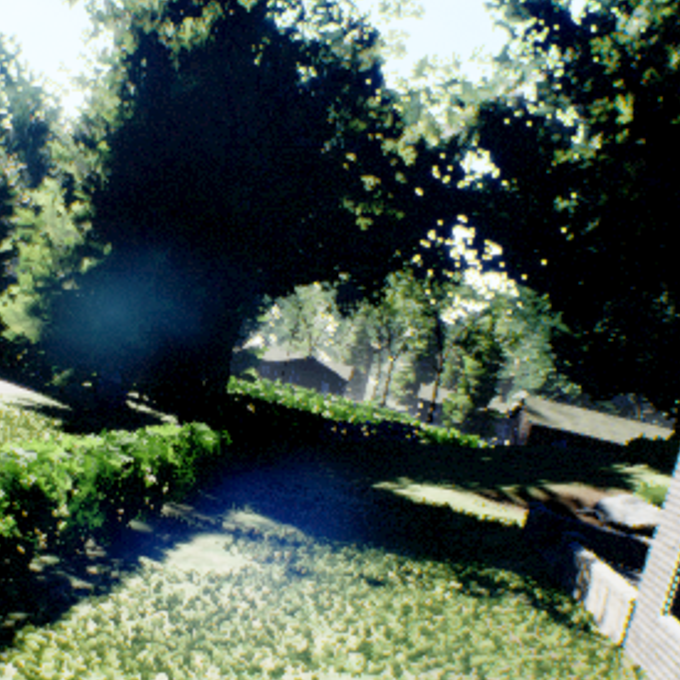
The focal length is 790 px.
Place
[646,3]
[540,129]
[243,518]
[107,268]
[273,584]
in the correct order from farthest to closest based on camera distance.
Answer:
[540,129]
[646,3]
[107,268]
[243,518]
[273,584]

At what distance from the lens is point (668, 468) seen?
40.9 meters

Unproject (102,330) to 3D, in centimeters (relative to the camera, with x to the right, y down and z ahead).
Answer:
(-977, -38, 3134)

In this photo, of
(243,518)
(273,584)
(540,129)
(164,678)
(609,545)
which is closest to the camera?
(164,678)

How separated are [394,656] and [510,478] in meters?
27.7

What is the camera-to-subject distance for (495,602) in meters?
13.4

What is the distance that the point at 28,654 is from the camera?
25.1 ft

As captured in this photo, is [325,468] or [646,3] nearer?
[325,468]

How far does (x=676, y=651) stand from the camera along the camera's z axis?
10.9 m

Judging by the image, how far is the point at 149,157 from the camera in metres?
32.5

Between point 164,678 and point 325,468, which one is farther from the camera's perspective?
point 325,468

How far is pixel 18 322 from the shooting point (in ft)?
106

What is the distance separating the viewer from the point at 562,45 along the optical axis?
49044 millimetres

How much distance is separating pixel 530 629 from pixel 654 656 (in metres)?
1.56

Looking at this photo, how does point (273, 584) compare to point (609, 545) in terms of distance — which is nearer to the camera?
point (273, 584)

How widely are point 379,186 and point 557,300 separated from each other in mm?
13074

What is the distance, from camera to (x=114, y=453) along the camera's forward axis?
1368 centimetres

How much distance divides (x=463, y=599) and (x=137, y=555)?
5.57 metres

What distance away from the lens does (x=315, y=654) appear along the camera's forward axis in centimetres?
938

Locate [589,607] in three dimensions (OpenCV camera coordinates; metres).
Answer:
(4.26, 4.80, 14.77)

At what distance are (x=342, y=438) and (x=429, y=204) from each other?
52.3 feet

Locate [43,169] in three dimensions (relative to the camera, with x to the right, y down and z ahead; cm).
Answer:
(-2498, -1422, 6439)

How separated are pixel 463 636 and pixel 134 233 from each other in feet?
82.7
